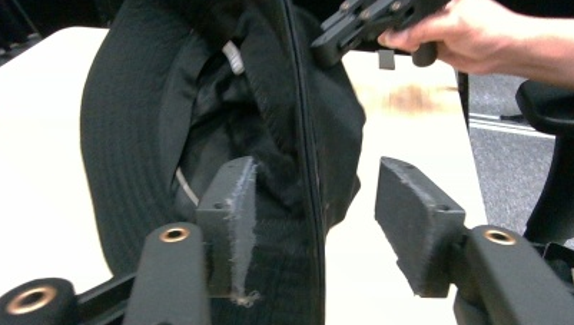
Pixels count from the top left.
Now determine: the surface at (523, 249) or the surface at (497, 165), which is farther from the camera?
The surface at (497, 165)
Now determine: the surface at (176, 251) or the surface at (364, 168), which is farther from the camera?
The surface at (364, 168)
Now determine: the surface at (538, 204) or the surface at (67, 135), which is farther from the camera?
The surface at (538, 204)
